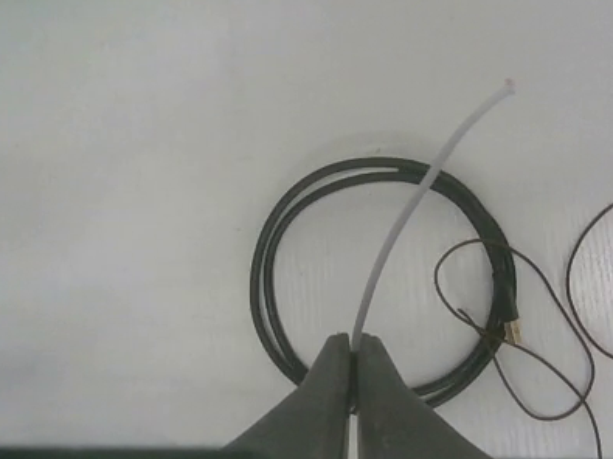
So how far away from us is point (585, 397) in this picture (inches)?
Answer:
Its depth is about 12.1in.
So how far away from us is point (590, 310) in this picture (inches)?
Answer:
Its depth is about 12.3in.
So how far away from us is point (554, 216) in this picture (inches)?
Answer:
Its depth is about 12.6in.
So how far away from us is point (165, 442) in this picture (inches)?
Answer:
Its depth is about 15.4in.
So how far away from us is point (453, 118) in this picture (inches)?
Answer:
Its depth is about 13.5in.
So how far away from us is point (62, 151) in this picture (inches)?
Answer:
Its depth is about 16.9in.
